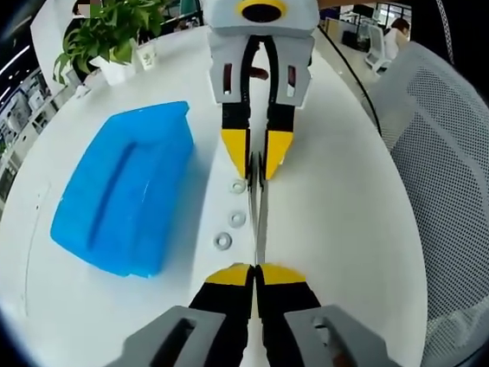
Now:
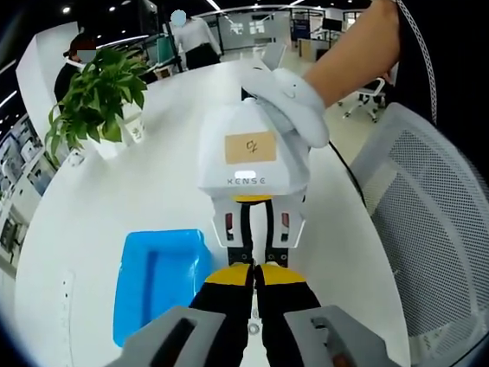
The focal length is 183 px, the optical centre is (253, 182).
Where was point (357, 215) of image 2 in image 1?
[373, 143]
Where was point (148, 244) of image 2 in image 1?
[128, 130]
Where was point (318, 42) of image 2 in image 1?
[346, 24]
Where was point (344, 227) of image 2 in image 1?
[357, 144]
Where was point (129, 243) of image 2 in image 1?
[107, 126]
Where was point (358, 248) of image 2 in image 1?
[374, 169]
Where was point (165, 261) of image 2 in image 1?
[141, 153]
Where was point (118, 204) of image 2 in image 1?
[112, 114]
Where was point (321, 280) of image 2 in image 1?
[328, 192]
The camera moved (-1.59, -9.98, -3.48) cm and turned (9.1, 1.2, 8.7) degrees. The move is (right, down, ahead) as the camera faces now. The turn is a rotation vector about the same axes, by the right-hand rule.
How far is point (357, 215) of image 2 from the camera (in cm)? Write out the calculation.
In image 1: (373, 143)
Lens distortion: too large to triangulate
Estimated depth ~ 25.1 cm
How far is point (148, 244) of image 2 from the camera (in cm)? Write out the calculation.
In image 1: (128, 130)
Lens distortion: too large to triangulate
Estimated depth ~ 22.7 cm
